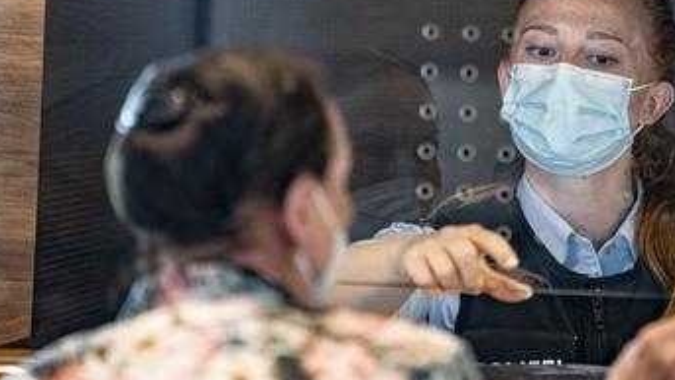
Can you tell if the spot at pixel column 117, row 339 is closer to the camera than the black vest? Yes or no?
Yes.
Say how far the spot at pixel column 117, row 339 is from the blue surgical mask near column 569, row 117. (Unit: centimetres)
90
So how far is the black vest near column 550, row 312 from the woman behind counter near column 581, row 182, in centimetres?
16
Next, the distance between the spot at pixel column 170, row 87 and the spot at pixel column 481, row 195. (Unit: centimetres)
107
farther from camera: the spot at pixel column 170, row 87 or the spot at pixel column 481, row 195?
spot at pixel column 481, row 195
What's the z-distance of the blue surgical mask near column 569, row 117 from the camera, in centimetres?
254
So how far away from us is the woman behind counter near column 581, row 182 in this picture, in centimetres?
270
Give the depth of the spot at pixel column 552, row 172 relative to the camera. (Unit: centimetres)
271
